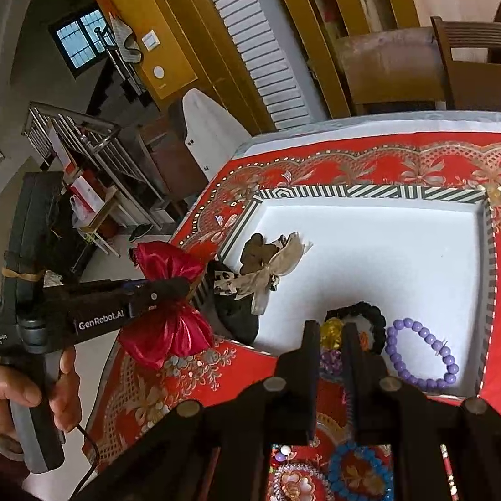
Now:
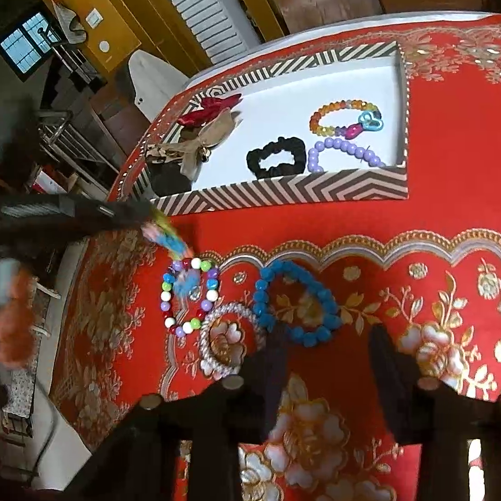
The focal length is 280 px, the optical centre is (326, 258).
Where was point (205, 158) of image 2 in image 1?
[273, 287]
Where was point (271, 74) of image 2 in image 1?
[347, 194]
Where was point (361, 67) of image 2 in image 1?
[444, 209]
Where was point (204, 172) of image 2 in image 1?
[272, 304]
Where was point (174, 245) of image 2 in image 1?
hidden
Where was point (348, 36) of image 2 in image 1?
[424, 141]
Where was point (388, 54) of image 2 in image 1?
[473, 202]
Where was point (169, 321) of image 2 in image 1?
hidden
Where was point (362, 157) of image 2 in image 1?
[438, 351]
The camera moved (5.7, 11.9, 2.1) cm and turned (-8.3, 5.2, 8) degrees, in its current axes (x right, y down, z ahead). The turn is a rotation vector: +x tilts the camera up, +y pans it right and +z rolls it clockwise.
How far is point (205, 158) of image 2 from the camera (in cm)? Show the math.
Match in image 1: (273, 287)
Lens distortion: too large to triangulate
Depth by eye ≈ 29.9 cm
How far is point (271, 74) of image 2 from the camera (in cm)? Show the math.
Match in image 1: (347, 194)
Lens distortion: too large to triangulate
Depth by eye ≈ 32.0 cm
